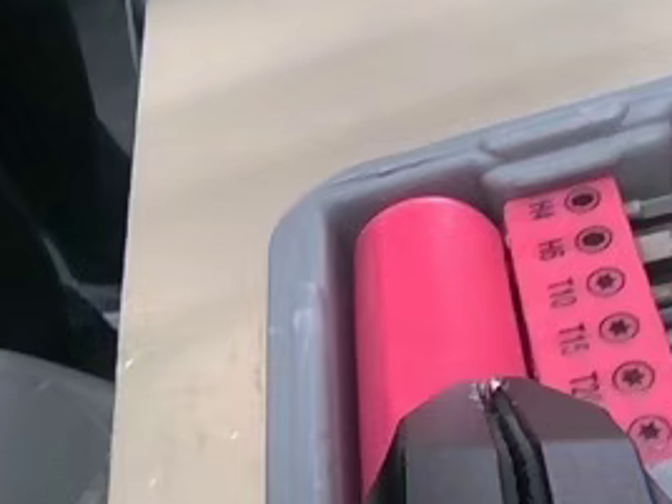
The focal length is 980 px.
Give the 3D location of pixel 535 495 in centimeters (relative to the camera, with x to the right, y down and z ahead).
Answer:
(1.5, 1.8, 7.2)

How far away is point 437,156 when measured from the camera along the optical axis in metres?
0.143

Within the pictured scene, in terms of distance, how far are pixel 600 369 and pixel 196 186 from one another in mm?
102

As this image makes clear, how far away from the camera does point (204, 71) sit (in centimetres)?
22.1

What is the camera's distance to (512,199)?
0.139 metres

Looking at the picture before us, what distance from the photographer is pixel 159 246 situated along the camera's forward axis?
0.612 feet

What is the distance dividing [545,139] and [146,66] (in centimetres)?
12.0

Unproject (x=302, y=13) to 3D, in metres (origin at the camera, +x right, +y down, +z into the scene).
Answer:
(-0.007, -0.052, 0.224)

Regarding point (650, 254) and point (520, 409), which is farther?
point (650, 254)

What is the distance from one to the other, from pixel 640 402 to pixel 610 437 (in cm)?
3.0

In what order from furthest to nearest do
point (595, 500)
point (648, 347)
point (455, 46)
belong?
1. point (455, 46)
2. point (648, 347)
3. point (595, 500)

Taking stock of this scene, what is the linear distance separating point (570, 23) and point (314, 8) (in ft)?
0.198

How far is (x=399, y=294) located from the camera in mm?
129

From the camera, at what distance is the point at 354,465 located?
11.8 cm

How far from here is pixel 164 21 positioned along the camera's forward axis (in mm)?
242

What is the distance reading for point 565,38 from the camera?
0.189 m

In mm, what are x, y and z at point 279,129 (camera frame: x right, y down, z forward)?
(-11, -24, 199)

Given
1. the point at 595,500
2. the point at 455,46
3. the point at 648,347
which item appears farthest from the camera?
the point at 455,46

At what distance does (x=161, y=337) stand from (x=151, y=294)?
1.1cm

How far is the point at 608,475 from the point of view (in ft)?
0.246

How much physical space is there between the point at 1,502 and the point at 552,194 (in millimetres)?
161

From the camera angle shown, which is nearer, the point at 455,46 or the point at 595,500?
the point at 595,500

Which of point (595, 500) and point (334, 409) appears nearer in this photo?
point (595, 500)
